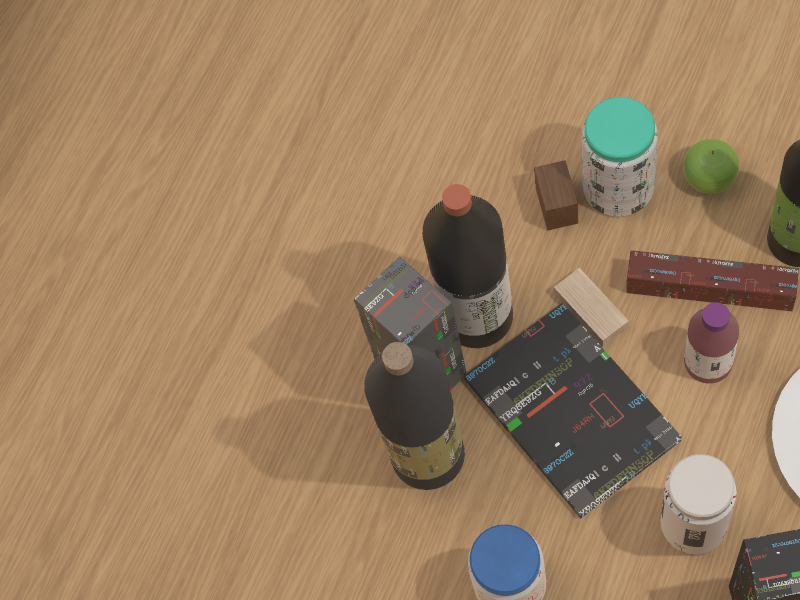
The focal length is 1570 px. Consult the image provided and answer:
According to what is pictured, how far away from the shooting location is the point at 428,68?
207.2 centimetres

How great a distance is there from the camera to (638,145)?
1818mm

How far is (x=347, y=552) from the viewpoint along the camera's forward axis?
1816 mm

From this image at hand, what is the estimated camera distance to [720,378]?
6.037 feet

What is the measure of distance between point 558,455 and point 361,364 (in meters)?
0.27

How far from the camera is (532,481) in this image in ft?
5.99

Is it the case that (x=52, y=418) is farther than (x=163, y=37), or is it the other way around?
(x=163, y=37)

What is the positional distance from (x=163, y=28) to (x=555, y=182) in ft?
1.99

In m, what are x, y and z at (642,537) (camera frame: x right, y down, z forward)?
(0.276, 0.270, 1.783)

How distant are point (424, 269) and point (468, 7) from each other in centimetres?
39.1

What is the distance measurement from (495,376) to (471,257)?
0.23 metres

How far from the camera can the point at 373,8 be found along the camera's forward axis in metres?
2.12

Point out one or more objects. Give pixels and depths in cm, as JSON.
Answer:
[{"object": "jar", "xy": [507, 565], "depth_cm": 167.1}, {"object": "block", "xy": [591, 307], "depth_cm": 188.3}]

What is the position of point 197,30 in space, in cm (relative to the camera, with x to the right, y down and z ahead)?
(-27.7, -36.8, 214.0)

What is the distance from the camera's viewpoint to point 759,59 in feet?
6.62

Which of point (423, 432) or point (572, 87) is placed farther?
point (572, 87)

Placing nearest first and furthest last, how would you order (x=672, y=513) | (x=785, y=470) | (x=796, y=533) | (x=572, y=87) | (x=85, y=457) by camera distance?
(x=796, y=533), (x=672, y=513), (x=785, y=470), (x=85, y=457), (x=572, y=87)

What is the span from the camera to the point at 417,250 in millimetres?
1964
